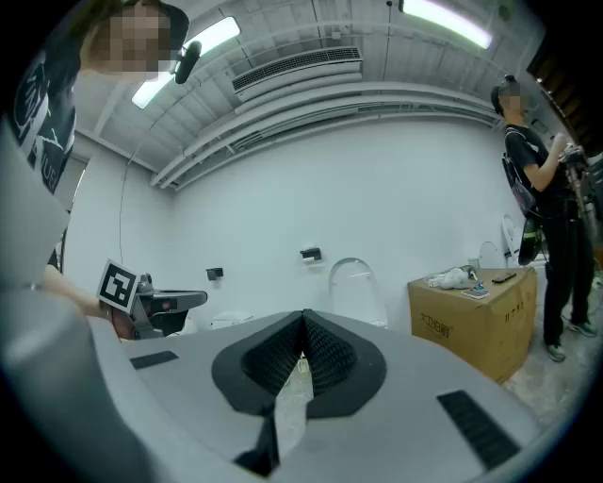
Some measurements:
camera to the lid at pixel x=356, y=289 distance pls
[meters] 0.96
If I'm looking through this camera, how far away is pixel x=192, y=168? [meters] 1.84
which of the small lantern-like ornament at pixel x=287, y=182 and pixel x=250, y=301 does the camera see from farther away No small lantern-like ornament in this image.
Going by depth from the camera, is pixel x=217, y=222 the nearer one relative to pixel x=249, y=325? (yes/no) No.
